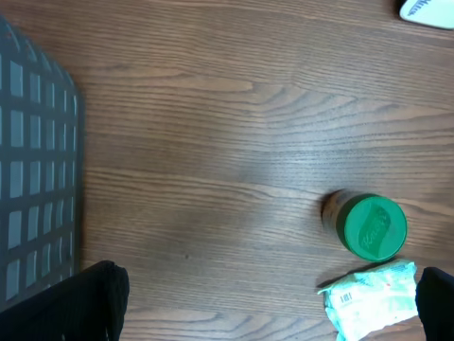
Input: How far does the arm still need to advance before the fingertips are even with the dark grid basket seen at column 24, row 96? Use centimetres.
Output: Estimated 15.7 centimetres.
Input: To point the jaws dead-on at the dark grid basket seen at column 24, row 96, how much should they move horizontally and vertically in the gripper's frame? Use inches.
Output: Move the gripper 7.2 inches left and 0.9 inches up.
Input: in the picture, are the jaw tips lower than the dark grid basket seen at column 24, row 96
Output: Yes.
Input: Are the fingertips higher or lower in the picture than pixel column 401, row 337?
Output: In the picture, the fingertips appear higher than pixel column 401, row 337.
